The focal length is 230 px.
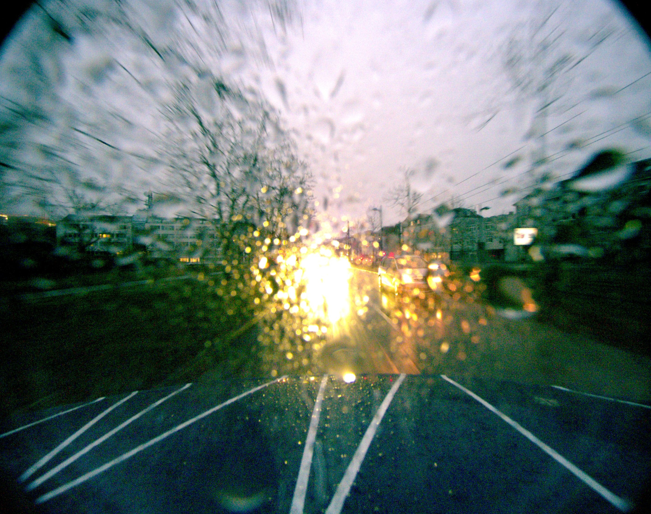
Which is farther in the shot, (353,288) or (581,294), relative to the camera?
(353,288)

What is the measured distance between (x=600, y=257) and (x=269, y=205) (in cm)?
3820

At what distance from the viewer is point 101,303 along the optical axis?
8541mm

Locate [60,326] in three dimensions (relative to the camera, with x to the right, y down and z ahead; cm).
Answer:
(-649, 162, 556)

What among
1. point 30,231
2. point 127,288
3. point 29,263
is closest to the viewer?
point 127,288

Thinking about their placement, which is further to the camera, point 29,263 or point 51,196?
point 29,263

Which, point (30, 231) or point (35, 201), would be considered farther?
point (30, 231)

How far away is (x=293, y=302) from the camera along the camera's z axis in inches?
353

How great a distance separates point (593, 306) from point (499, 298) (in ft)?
7.02

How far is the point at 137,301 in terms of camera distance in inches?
357

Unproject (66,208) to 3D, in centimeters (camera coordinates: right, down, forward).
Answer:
(-3507, -687, 3075)

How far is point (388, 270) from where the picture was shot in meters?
9.92

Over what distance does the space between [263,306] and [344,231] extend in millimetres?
40198

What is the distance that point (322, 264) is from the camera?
60.9 feet

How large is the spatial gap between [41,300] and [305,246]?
41906 mm

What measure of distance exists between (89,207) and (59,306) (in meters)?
31.6

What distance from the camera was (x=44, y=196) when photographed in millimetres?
6151

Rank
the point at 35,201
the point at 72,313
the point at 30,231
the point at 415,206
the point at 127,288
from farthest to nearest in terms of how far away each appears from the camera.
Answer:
the point at 30,231 → the point at 415,206 → the point at 127,288 → the point at 72,313 → the point at 35,201

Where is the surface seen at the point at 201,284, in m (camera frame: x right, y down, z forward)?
(-7.73, 1.56, 14.14)

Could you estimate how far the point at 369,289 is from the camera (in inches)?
460

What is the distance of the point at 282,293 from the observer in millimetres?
10054

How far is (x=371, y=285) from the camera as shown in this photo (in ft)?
42.1

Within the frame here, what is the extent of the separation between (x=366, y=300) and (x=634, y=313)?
6.74 metres
